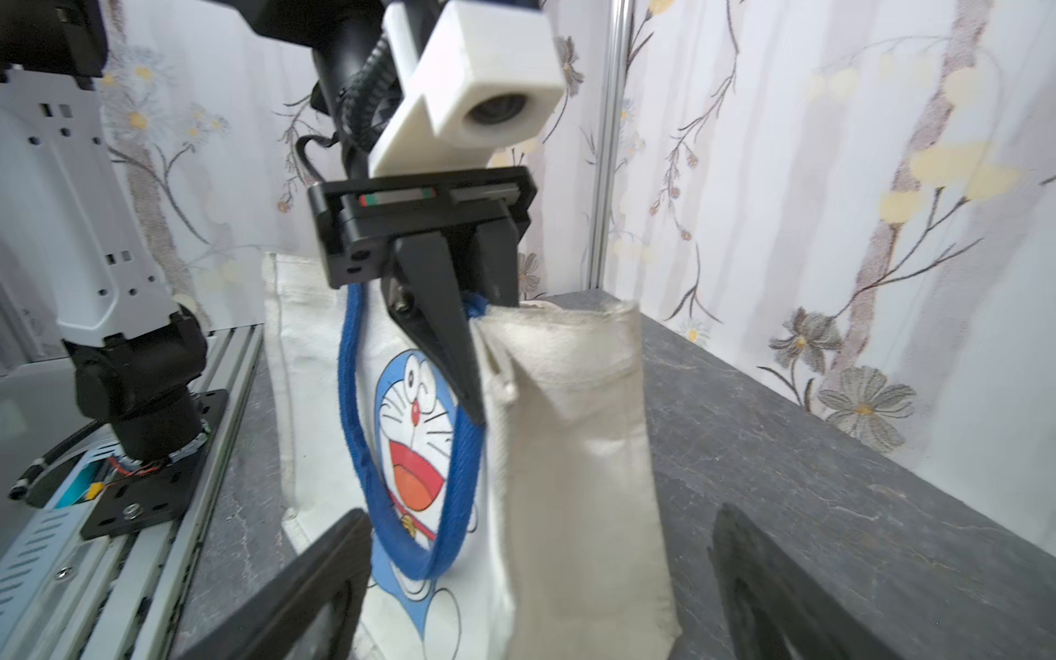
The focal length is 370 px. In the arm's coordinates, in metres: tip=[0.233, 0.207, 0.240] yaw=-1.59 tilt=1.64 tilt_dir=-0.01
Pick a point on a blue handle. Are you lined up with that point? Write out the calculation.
Blue handle: pixel (423, 565)
Spot straight below the gripper: below the image
Gap right in the image ≈ -0.054 m
Gap up in the image ≈ 0.061 m
Image right, in the arm's axes = (cos(yaw), sin(yaw)) = (cos(-1.59), sin(-1.59)) = (-0.019, -1.000)
Image up, in the arm's axes = (-sin(yaw), cos(yaw)) = (1.000, -0.019)
Move = gap right × image right + gap up × image up = -0.054 × (-0.019, -1.000) + 0.061 × (1.000, -0.019) = (0.062, 0.053) m
New position = tip + move = (0.233, 0.207) + (0.062, 0.053) = (0.295, 0.260) m
Length of the move = √(0.062² + 0.053²) = 0.082 m
Lined up (within 0.02 m)? 0.082 ≥ 0.02, so no
